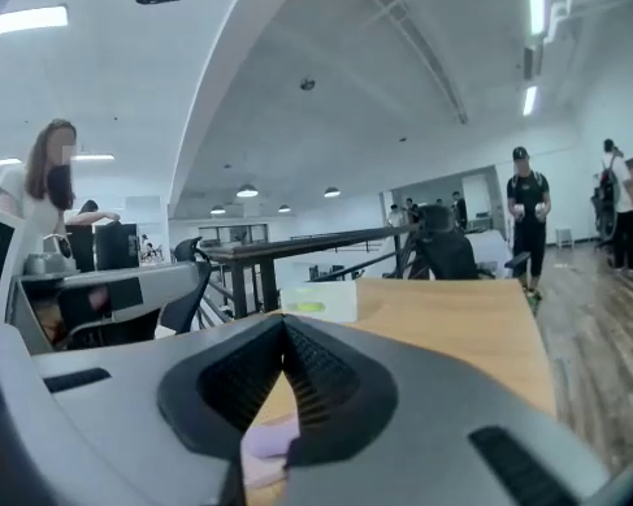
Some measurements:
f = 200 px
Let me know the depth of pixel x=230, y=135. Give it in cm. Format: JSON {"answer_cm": 369.1}
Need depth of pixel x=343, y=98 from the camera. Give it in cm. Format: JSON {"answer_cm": 305.2}
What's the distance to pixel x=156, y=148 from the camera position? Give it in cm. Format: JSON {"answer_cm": 342.5}
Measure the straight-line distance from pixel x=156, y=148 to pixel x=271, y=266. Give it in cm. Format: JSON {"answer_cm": 520.8}
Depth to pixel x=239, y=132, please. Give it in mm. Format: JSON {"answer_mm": 3623}
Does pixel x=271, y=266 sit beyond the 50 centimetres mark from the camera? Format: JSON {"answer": true}
